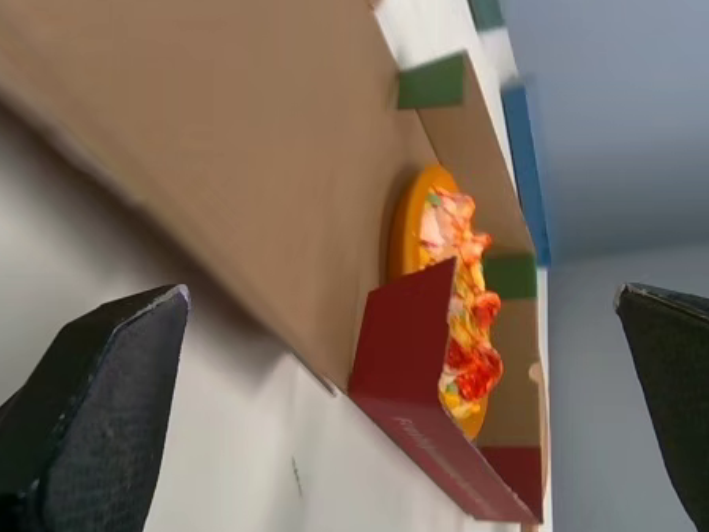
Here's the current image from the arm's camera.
How far away does the spot at (379,439) sit from the point where this was shot in centimeters? Answer: 28.0 cm
At what distance from the camera does the spot at (250,482) appear in centimeters? Answer: 19.0 cm
Let me know the depth of the spot at (356,461). I need it in centimeters. Answer: 25.8 cm
Farther one, the spot at (299,466) or the spot at (357,144)? Answer: The spot at (357,144)
Taking 40 cm as the threshold, is the spot at (367,52) beyond it from the camera? Reply YES or NO. Answer: NO
